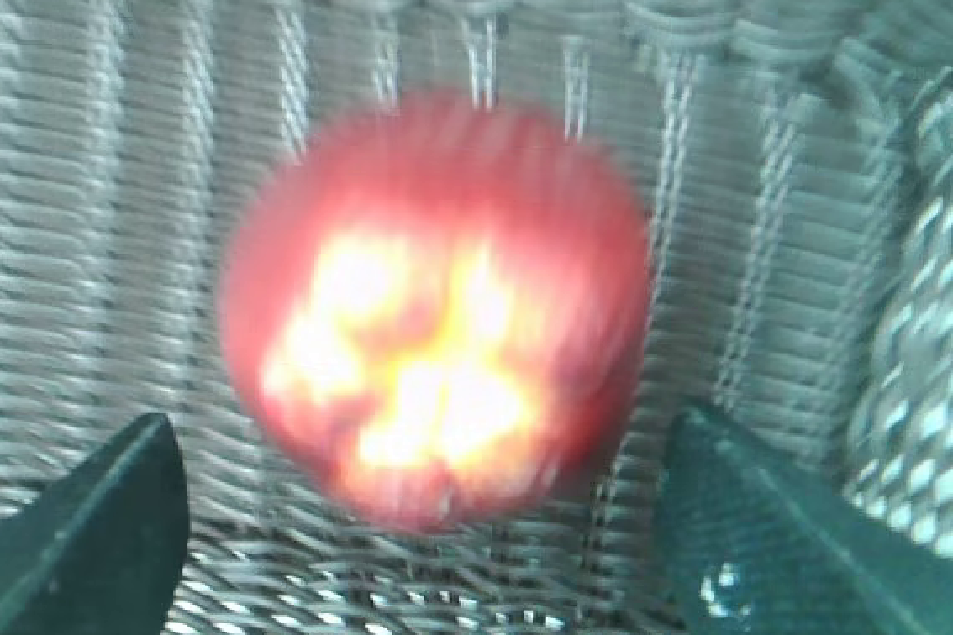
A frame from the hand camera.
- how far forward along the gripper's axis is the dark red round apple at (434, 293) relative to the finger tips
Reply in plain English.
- Along the tool axis, the dark red round apple at (434, 293) sits beyond the tool tip by 0.5 cm.
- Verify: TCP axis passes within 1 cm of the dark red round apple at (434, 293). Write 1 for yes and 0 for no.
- 0
